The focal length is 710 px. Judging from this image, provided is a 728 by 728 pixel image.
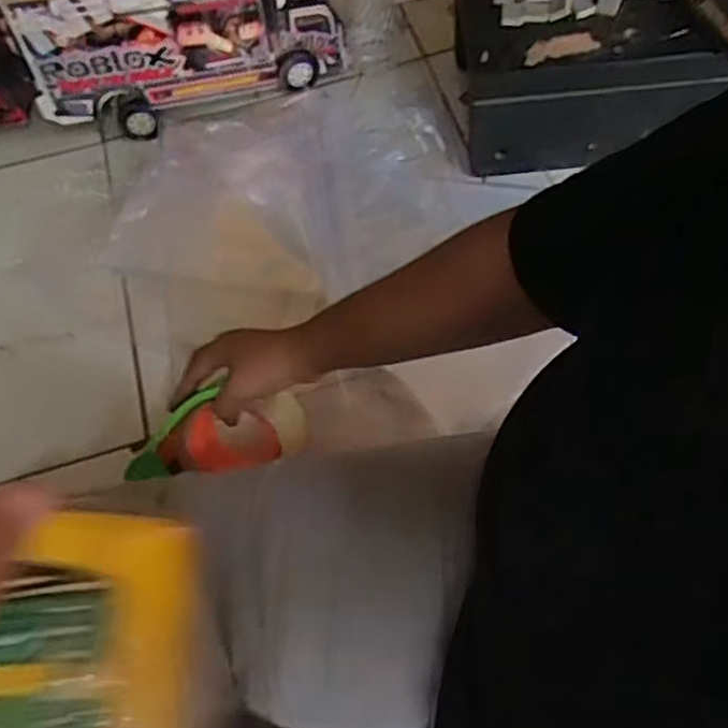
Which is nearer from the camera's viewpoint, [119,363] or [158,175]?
[119,363]

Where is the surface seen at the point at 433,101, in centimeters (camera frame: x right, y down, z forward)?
(8.4, -31.3, 85.3)

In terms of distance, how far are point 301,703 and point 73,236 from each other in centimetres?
55.5

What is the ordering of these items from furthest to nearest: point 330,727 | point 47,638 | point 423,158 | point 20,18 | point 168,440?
point 423,158 > point 20,18 > point 168,440 > point 330,727 > point 47,638

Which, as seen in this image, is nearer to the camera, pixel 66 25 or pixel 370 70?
pixel 66 25

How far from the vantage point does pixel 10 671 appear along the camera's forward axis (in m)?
0.164

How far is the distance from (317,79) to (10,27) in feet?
1.039

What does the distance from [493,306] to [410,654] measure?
222mm

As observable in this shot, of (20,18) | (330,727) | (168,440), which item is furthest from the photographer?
(20,18)

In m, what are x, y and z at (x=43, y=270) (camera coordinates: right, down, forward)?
(-0.326, -0.096, 0.766)

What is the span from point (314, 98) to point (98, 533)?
2.477 ft

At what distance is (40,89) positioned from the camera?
758 mm

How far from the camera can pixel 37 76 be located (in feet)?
2.454

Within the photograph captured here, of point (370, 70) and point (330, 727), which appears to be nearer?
point (330, 727)

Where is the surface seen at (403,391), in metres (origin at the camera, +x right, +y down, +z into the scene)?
(0.038, 0.026, 0.668)

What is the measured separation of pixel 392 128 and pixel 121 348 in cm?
38.4

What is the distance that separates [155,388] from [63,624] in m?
0.548

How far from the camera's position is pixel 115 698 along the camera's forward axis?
0.169 m

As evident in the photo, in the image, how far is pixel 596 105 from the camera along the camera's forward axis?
0.700 m

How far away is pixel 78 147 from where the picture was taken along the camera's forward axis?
872 mm

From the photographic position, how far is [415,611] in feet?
1.393

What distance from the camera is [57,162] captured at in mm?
860

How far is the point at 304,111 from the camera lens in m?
0.842
